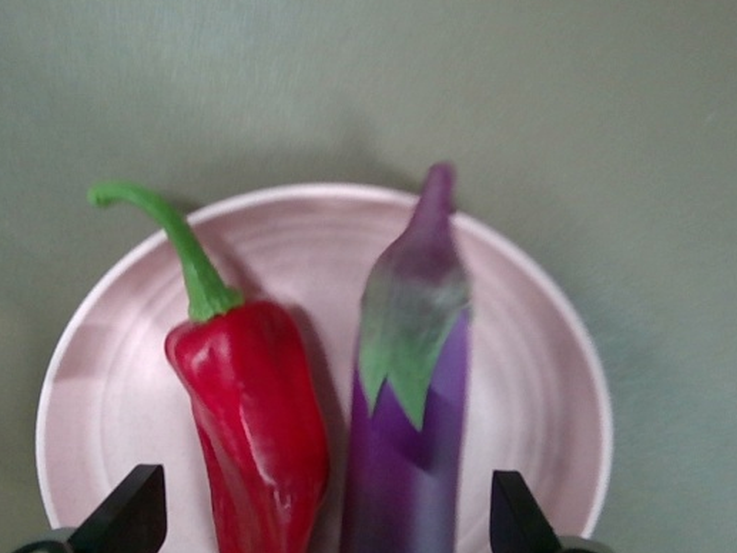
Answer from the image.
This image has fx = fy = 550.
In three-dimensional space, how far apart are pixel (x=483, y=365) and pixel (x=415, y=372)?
Approximately 0.064 metres.

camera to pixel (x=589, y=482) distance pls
Approximately 0.203 metres.

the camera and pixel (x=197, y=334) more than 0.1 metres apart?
Yes.

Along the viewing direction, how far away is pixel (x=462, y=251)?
Approximately 0.185 metres.

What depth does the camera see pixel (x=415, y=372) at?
Approximately 0.151 metres.

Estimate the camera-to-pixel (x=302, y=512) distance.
Approximately 0.169 metres.

